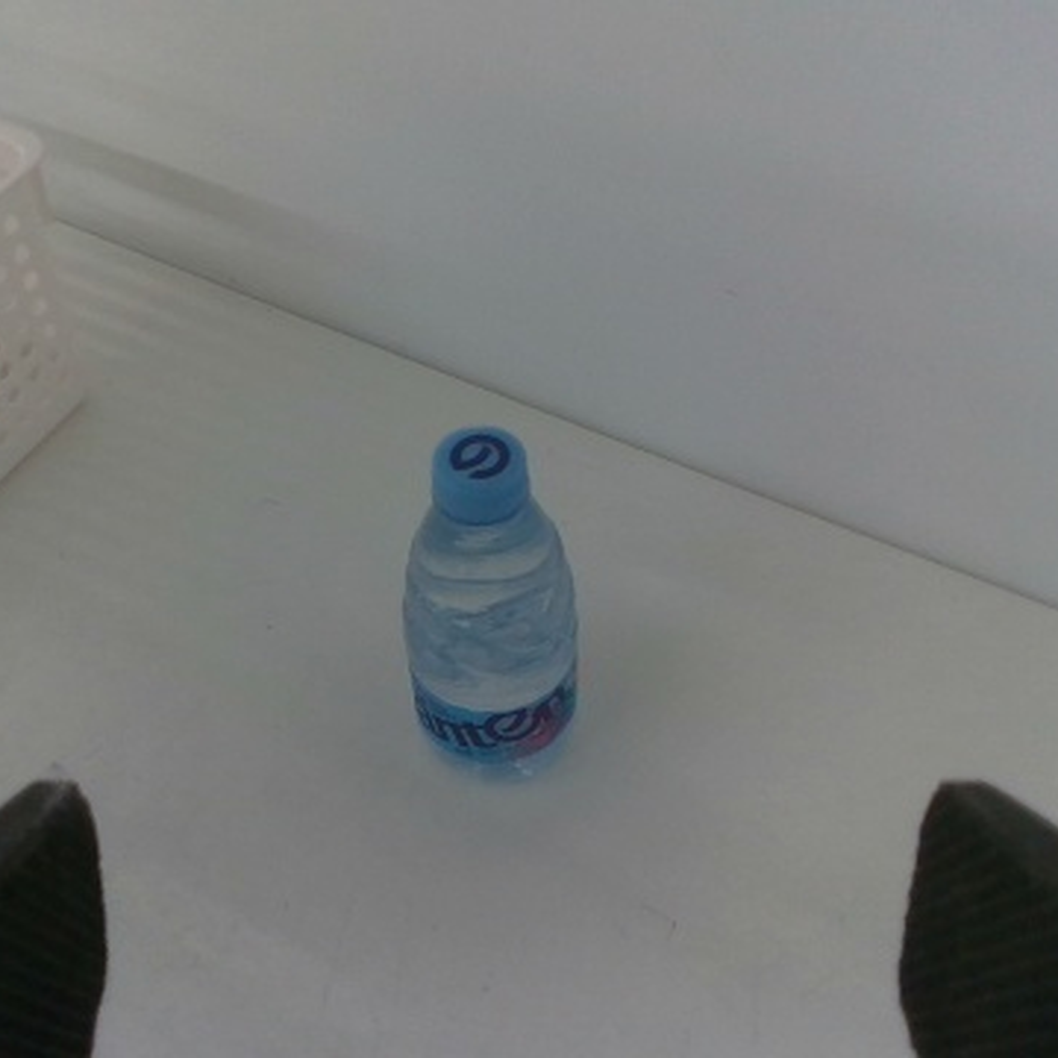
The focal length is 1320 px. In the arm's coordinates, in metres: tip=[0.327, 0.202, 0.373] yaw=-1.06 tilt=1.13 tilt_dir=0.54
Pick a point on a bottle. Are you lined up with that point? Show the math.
Bottle: pixel (486, 568)
Where the gripper would land if lowered straight down: below the image
Gap right in the image ≈ -0.003 m
Gap up in the image ≈ 0.248 m
Image right, in the arm's axes = (cos(yaw), sin(yaw)) = (cos(-1.06), sin(-1.06)) = (0.489, -0.872)
Image up, in the arm's axes = (-sin(yaw), cos(yaw)) = (0.872, 0.489)
Move = gap right × image right + gap up × image up = -0.003 × (0.489, -0.872) + 0.248 × (0.872, 0.489) = (0.215, 0.124) m
Target = tip + move = (0.327, 0.202) + (0.215, 0.124) = (0.542, 0.326) m
Length of the move = √(0.215² + 0.124²) = 0.248 m
Lined up (within 0.02 m)? 0.248 ≥ 0.02, so no
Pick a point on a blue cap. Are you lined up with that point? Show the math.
Blue cap: pixel (480, 468)
Where the gripper would land if lowered straight down: below the image
Gap right in the image ≈ -0.004 m
Gap up in the image ≈ 0.258 m
Image right, in the arm's axes = (cos(yaw), sin(yaw)) = (cos(-1.06), sin(-1.06)) = (0.489, -0.872)
Image up, in the arm's axes = (-sin(yaw), cos(yaw)) = (0.872, 0.489)
Move = gap right × image right + gap up × image up = -0.004 × (0.489, -0.872) + 0.258 × (0.872, 0.489) = (0.223, 0.130) m
Target = tip + move = (0.327, 0.202) + (0.223, 0.130) = (0.550, 0.332) m
Length of the move = √(0.223² + 0.130²) = 0.258 m
Lined up (within 0.02 m)? 0.258 ≥ 0.02, so no
